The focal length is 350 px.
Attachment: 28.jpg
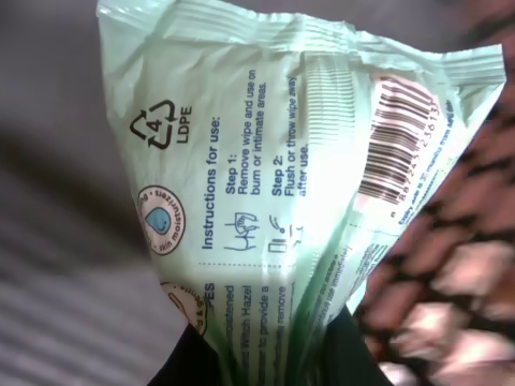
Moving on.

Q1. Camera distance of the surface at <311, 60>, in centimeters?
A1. Roughly 8.8 cm.

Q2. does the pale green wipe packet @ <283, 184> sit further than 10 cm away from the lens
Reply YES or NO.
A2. NO

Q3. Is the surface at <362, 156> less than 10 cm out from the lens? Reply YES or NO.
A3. YES

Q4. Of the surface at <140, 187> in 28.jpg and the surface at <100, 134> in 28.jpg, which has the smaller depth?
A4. Should be the surface at <140, 187> in 28.jpg.

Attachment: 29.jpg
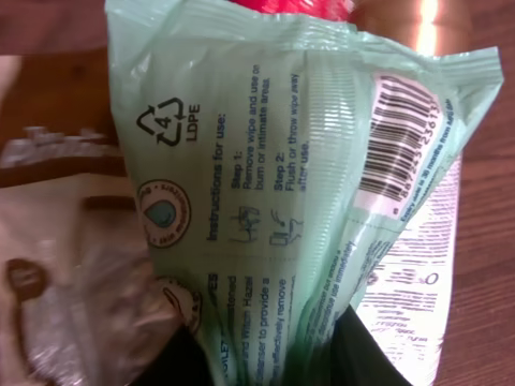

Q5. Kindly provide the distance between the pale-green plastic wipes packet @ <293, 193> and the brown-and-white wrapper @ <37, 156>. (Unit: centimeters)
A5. Straight line: 15.4 cm.

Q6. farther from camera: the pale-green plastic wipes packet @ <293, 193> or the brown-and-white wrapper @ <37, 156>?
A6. the brown-and-white wrapper

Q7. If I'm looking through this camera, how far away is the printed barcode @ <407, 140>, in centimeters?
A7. 8.4 cm.

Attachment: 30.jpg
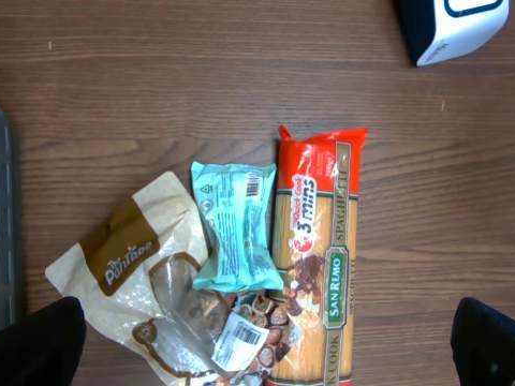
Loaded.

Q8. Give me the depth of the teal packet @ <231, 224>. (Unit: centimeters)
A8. About 33.0 cm from the camera.

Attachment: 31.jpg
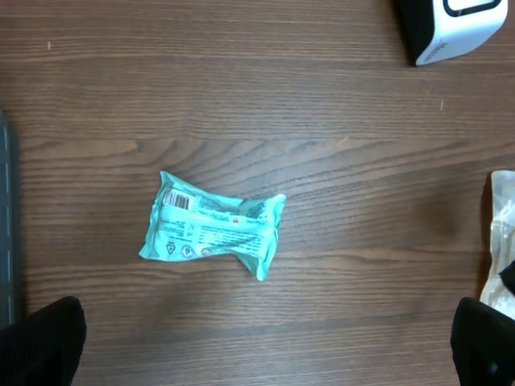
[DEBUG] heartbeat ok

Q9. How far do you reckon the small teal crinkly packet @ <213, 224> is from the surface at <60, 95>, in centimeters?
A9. About 20.1 cm apart.

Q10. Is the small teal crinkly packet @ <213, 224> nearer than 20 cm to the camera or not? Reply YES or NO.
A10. NO

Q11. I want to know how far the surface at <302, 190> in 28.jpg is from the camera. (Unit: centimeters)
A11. The surface at <302, 190> in 28.jpg sits about 7.5 cm away.

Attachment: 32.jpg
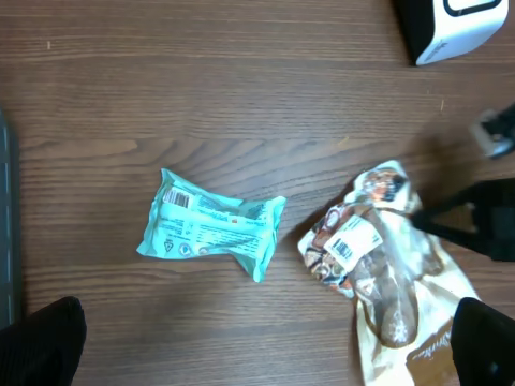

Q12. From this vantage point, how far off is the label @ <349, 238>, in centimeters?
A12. 35.5 cm.

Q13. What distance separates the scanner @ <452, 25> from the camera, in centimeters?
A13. Approximately 34.6 cm.

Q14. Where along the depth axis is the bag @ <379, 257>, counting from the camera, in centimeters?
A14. Estimated at 36.6 cm.

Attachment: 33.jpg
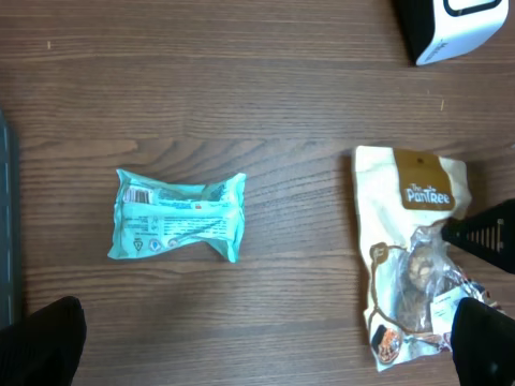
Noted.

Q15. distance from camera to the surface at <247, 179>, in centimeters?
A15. It's roughly 36.5 cm from the lens.

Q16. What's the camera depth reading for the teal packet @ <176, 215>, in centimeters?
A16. Depth: 32.1 cm.

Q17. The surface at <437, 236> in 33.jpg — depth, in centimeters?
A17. Roughly 37.9 cm from the viewpoint.

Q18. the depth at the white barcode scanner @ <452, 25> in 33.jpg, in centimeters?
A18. I'd say 34.4 cm.

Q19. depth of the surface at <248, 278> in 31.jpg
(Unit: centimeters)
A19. I'd say 35.8 cm.

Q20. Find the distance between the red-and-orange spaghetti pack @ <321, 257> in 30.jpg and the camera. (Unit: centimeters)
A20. Looks like 33.4 cm.

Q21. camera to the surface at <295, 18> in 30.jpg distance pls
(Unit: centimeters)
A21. 38.8 cm or so.

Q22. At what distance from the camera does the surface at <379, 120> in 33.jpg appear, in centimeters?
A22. The surface at <379, 120> in 33.jpg sits about 39.1 cm away.

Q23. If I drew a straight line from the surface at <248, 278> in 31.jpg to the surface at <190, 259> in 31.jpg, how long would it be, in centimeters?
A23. They're about 6.2 cm apart.

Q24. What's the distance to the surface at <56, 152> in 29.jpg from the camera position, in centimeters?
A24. 17.4 cm.

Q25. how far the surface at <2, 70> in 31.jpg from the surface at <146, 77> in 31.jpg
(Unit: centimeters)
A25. About 13.6 cm apart.

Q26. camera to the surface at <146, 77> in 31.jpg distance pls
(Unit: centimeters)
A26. I'd estimate 36.0 cm.

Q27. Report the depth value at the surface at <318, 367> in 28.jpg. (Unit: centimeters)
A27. 6.0 cm from the camera.

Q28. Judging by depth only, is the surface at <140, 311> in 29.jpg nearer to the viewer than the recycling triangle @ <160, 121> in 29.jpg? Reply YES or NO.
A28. NO

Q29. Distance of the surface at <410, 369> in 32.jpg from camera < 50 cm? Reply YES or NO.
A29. YES

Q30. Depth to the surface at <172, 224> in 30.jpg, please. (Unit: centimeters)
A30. Roughly 32.5 cm.

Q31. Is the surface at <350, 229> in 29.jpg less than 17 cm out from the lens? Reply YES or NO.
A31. YES

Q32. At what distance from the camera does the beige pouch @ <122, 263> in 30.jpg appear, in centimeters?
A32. It's about 31.3 cm away.

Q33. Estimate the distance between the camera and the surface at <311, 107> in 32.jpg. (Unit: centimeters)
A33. That's 38.2 cm.

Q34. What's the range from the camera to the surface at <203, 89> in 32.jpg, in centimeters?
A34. 36.7 cm or so.

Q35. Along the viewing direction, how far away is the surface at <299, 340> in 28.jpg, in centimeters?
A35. Estimated at 6.7 cm.

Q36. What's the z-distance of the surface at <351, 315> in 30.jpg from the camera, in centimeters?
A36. 35.0 cm from the camera.

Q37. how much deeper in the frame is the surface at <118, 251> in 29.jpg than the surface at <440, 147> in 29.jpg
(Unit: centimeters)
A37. I'd say 9.0 cm.

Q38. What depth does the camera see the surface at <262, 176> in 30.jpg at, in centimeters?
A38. It's roughly 34.9 cm from the lens.

